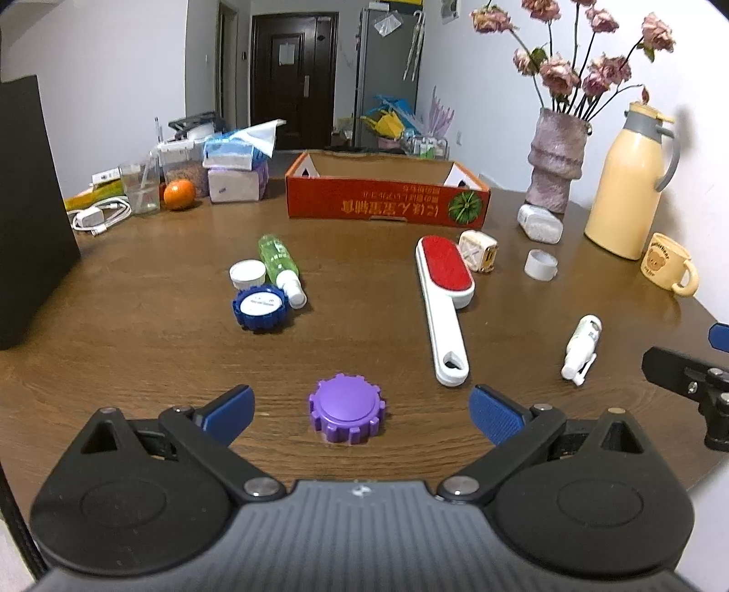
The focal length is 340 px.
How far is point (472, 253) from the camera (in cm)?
40.9
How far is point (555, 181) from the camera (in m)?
0.64
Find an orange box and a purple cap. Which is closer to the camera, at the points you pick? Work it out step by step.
Orange box: pixel (387, 207), depth ≈ 51.1 cm
Purple cap: pixel (347, 409), depth ≈ 21.9 cm
Depths: 21.9 < 51.1
Answer: purple cap
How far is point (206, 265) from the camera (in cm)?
39.3
